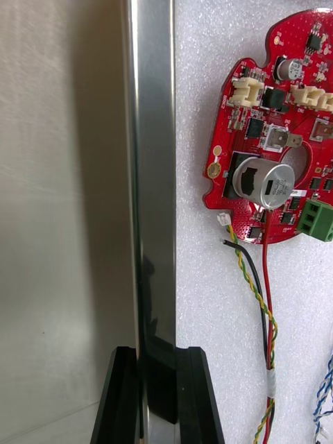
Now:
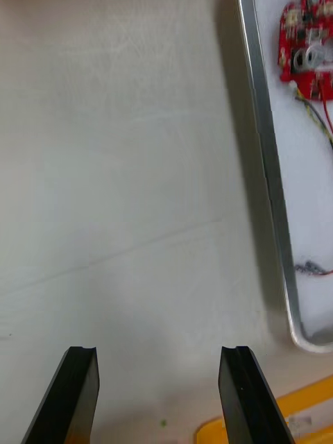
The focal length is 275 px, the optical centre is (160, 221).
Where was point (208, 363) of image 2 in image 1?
out of view
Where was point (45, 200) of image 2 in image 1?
out of view
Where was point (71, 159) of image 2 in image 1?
out of view
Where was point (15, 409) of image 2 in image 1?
out of view
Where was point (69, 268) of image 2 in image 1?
out of view
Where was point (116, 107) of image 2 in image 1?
out of view
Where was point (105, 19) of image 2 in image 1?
out of view
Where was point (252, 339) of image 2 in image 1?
out of view
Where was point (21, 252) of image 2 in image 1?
out of view
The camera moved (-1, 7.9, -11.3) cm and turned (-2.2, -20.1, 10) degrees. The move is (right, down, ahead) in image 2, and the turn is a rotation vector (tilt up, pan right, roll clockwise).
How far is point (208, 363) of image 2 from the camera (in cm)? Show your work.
Match in image 1: out of view, so can't triangulate
Estimated depth ≈ 26.5 cm
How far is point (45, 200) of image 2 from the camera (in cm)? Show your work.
Match in image 1: out of view, so can't triangulate
Estimated depth ≈ 20.8 cm
